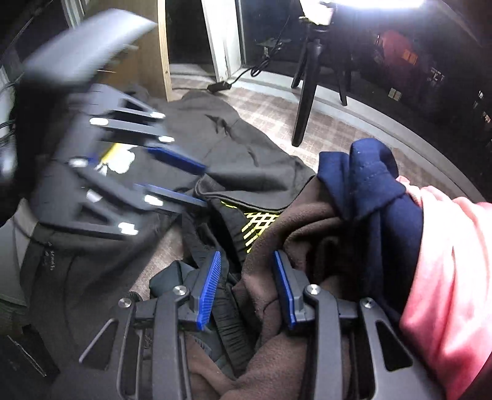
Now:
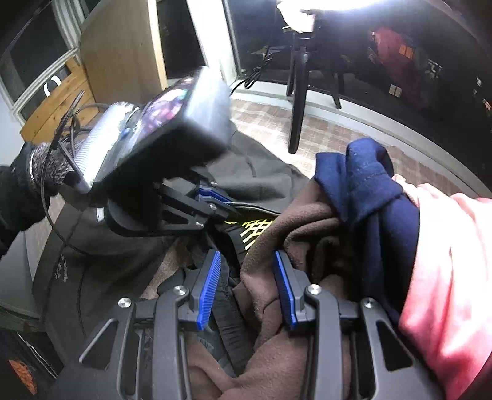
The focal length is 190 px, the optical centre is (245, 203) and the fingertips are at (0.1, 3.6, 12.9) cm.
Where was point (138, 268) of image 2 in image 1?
[128, 259]
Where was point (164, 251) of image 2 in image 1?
[156, 242]
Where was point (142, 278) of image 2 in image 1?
[132, 271]
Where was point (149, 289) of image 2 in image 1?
[140, 282]
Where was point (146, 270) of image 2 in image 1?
[136, 261]
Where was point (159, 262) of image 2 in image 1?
[150, 254]
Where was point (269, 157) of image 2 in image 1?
[272, 147]
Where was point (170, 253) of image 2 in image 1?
[163, 244]
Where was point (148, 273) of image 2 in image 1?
[138, 265]
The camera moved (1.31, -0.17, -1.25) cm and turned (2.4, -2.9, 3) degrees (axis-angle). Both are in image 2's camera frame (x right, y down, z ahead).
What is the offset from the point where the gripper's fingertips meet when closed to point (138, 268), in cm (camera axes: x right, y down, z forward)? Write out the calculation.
Match in image 1: (128, 259)
Lens distortion: too large to triangulate
Estimated depth: about 20.6 cm
Right of the camera: about -13.8 cm
Down from the camera: about 8.4 cm
From the fingertips = (right, down, depth) - fingertips = (-13.8, 8.4, 20.6) - (0.1, 3.6, 12.9) = (-13.9, 4.8, 7.7) cm
Between the fingers? no
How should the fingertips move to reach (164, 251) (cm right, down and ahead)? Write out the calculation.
Match in image 1: (156, 242)
Lens distortion: small
Corrected for the turn = (156, 242) rotated by (-2.4, 2.9, -3) degrees = (169, 254)
Shift in x = 169 - 164 = 5 px, too small to triangulate
Estimated depth: about 21.8 cm
Right of the camera: about -10.2 cm
Down from the camera: about 6.1 cm
From the fingertips = (right, down, depth) - fingertips = (-10.2, 6.1, 21.8) - (0.1, 3.6, 12.9) = (-10.3, 2.5, 8.9) cm
Between the fingers? no
